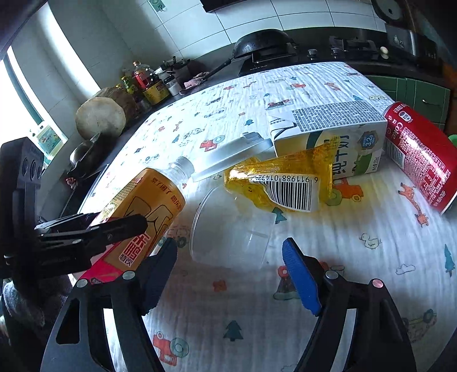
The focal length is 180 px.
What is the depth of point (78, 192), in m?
0.608
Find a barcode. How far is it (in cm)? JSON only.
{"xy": [285, 183], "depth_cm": 11.5}
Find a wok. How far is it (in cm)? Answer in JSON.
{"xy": [263, 46], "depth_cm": 55.0}
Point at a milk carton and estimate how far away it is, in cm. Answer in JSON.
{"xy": [333, 132], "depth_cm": 11.2}
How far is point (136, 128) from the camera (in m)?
0.678
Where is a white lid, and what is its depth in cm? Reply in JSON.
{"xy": [228, 157], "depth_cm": 14.4}
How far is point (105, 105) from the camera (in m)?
0.629
